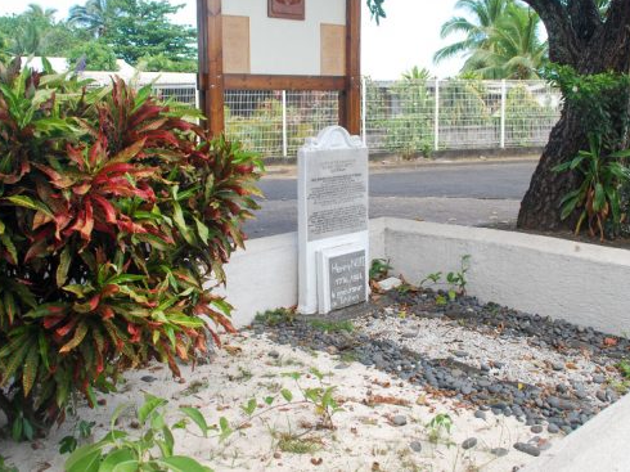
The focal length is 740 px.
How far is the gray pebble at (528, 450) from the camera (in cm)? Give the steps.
Opposite edges: (514, 444), (540, 453)
Real size: about 12.5 cm
Size in the image = sqrt((540 - 514)^2 + (453 - 444)^2) = 28 px
Distance = focal length * real size / size in the image = 740 * 12.5 / 28 = 330.4 cm
